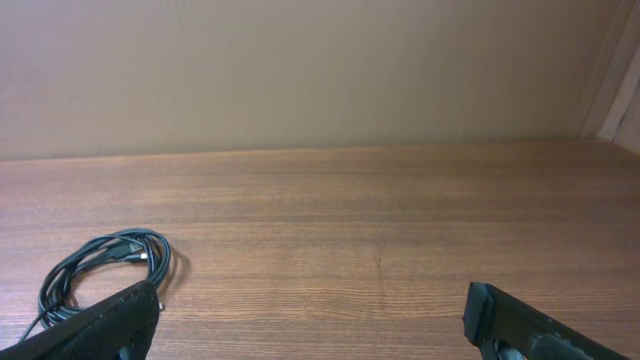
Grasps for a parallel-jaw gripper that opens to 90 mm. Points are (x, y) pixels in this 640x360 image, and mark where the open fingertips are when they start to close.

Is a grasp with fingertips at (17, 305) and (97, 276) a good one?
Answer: Yes

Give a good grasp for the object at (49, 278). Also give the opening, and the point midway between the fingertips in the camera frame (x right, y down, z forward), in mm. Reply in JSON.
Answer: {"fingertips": [[113, 267], [189, 255]], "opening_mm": 84, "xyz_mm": [-189, 94, 368]}

